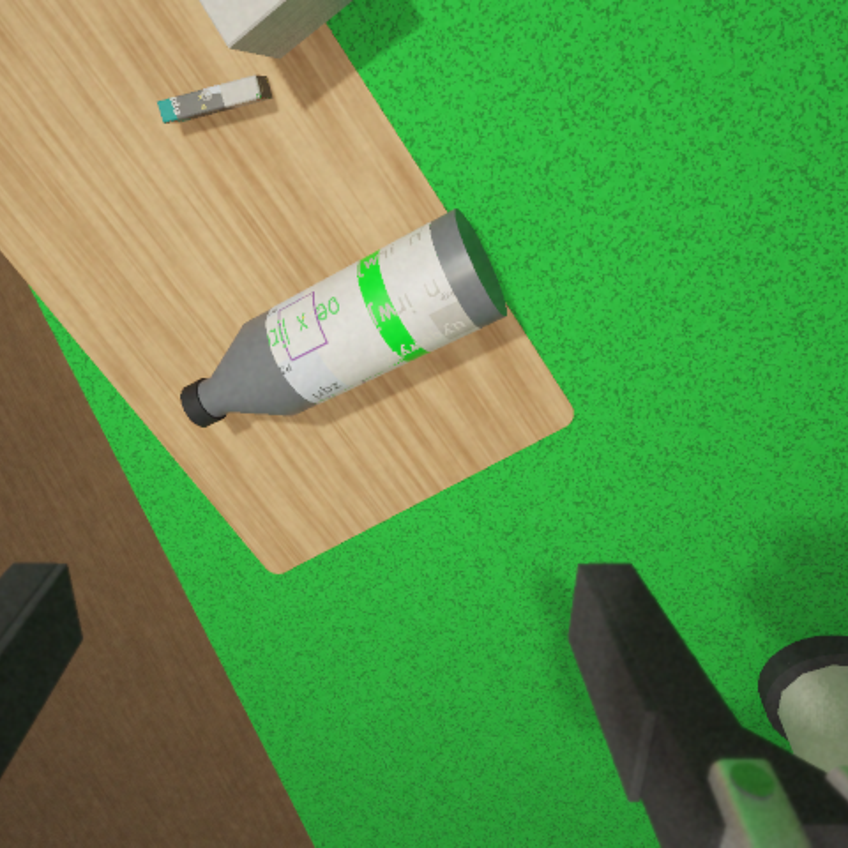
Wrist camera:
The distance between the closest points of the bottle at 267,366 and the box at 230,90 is 102mm.
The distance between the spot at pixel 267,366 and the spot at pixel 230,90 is 153mm.
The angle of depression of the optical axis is 64 deg.
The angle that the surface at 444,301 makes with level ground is 8 deg.
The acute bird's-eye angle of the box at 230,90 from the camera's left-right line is 11 deg.
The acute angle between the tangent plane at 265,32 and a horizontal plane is 90 deg.
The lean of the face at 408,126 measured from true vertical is 90 deg.
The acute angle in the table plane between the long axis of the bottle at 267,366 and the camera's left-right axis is 28 deg.
